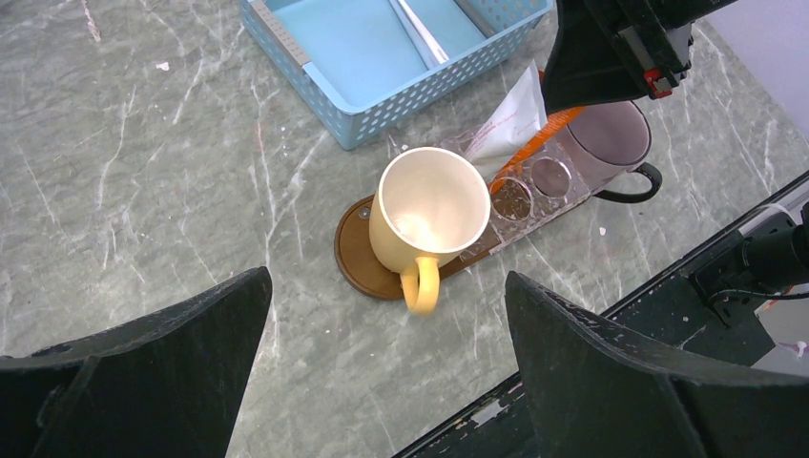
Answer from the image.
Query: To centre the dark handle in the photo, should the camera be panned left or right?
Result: Right.
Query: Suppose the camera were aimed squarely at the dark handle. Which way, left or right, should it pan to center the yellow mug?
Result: Left.
